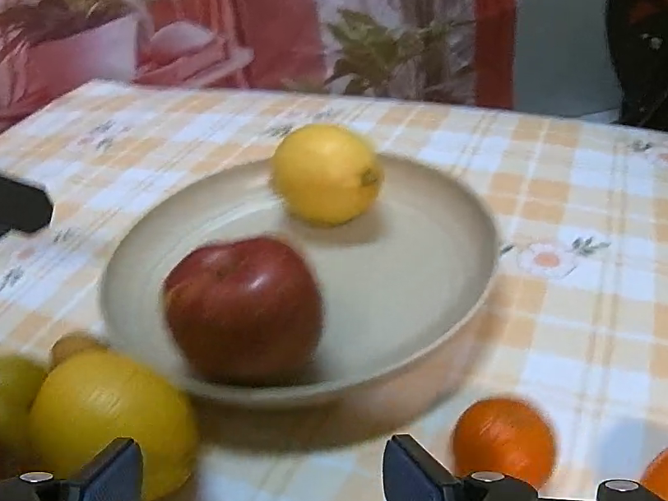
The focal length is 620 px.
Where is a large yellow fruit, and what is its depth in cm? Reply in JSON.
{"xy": [96, 398], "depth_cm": 20.5}
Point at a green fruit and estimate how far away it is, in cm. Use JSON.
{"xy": [1, 391], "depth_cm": 22.9}
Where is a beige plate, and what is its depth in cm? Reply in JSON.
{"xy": [407, 272], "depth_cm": 29.9}
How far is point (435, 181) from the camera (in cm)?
32.4
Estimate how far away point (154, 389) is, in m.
0.21
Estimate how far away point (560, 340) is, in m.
0.25
